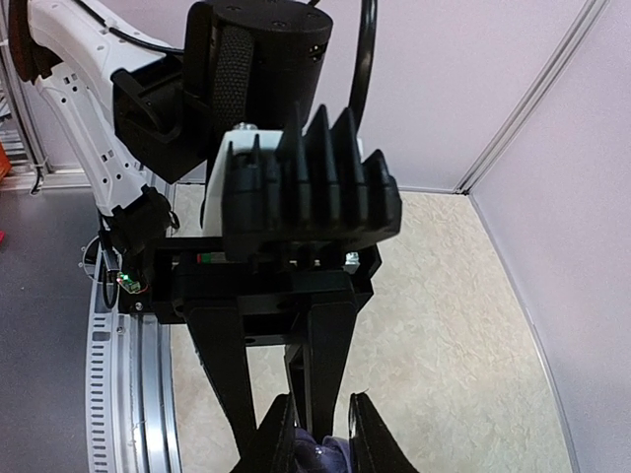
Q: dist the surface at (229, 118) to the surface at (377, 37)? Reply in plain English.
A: Around 45.2 centimeters, point to point.
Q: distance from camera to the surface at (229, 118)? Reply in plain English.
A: The surface at (229, 118) sits about 14.5 centimeters away.
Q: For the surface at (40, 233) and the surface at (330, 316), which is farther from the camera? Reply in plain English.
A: The surface at (40, 233) is more distant.
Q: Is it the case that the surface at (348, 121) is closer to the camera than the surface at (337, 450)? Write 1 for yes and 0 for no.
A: 1
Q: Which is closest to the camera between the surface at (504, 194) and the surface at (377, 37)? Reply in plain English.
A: Pretty sure it's the surface at (377, 37).
